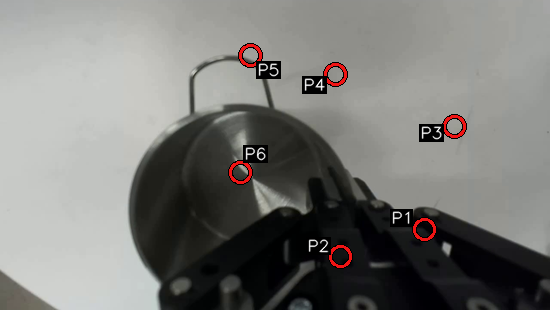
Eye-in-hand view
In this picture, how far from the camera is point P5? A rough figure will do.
18cm.

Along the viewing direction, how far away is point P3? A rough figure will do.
19cm.

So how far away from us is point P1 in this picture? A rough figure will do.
12cm.

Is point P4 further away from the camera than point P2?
Yes.

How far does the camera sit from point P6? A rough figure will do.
20cm.

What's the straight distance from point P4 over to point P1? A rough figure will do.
10cm.

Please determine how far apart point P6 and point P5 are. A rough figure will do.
7cm.

